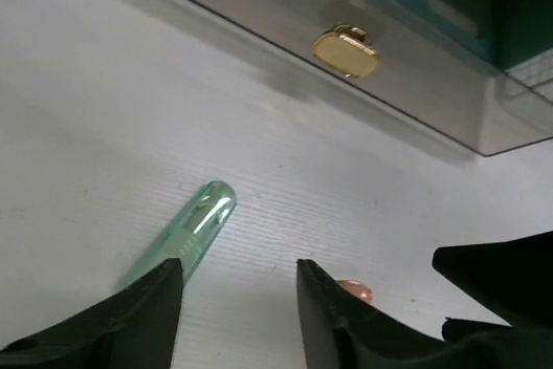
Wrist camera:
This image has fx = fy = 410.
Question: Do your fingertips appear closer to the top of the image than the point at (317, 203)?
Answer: No.

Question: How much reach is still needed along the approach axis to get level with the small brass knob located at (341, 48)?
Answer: Close to 13.9 centimeters.

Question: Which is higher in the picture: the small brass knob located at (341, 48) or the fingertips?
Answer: In the picture, the small brass knob located at (341, 48) appears higher than the fingertips.

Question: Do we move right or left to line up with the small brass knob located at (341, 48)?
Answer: For the small brass knob located at (341, 48), it's right.

